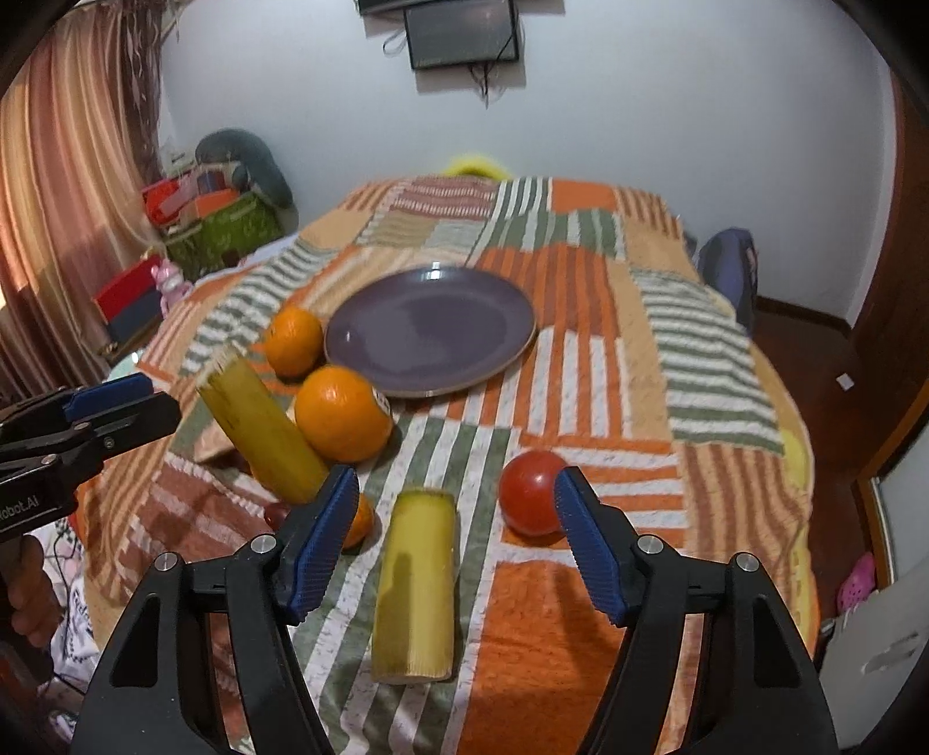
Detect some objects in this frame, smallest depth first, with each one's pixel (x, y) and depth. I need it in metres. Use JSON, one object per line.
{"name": "yellow-green cylinder", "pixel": [413, 636], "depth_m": 0.125}
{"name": "orange fruit", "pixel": [363, 521], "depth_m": 0.182}
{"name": "red tomato", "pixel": [526, 493], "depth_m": 0.183}
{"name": "yellow-green cylinder", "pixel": [277, 453], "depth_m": 0.186}
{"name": "orange fruit", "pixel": [342, 417], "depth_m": 0.208}
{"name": "orange fruit", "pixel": [292, 340], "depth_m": 0.290}
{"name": "gray plate", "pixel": [435, 330], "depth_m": 0.334}
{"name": "pink plush toy", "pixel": [169, 281], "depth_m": 0.777}
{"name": "dark blue backpack", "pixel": [727, 262], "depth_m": 0.999}
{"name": "gray plush toy", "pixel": [258, 169], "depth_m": 1.250}
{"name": "green bag", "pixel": [230, 233], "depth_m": 1.264}

